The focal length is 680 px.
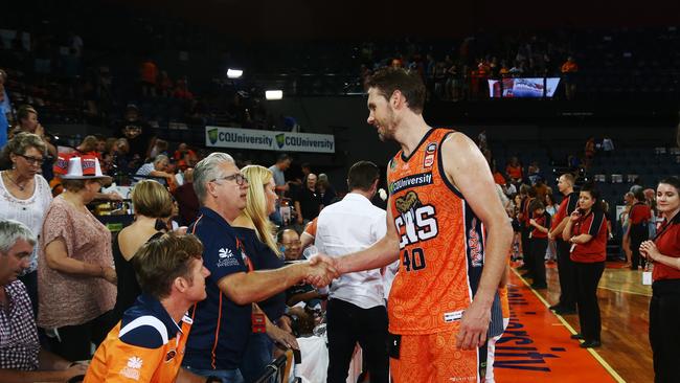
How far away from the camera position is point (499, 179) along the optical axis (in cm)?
1809

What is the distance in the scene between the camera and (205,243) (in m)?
2.89

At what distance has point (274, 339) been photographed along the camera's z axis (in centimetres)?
353

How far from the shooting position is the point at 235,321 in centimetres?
304

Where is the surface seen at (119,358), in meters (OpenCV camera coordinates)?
(-0.76, 0.58, 2.34)

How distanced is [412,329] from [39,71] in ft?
47.8

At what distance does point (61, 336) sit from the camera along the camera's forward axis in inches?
165

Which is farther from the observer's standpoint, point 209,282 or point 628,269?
point 628,269

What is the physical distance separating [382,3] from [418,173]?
23082mm

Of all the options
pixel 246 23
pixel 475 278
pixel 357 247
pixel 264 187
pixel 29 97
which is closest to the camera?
pixel 475 278

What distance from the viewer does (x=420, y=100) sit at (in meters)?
3.08

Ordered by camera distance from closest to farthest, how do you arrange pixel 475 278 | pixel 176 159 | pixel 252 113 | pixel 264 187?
pixel 475 278 → pixel 264 187 → pixel 176 159 → pixel 252 113

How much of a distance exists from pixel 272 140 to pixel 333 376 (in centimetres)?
1367

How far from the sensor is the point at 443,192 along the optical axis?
2826 millimetres

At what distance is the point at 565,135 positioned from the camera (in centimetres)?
2333

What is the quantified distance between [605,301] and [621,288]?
69.0 inches

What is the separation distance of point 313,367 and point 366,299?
2.86 ft

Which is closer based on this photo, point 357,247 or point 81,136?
point 357,247

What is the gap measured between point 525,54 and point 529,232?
11.0 meters

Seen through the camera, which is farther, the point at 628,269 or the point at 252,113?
the point at 252,113

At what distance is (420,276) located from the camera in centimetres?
293

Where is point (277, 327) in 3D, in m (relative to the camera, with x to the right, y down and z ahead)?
(-0.34, 0.75, 3.74)

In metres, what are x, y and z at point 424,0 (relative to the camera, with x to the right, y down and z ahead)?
(3.10, -7.03, 24.97)
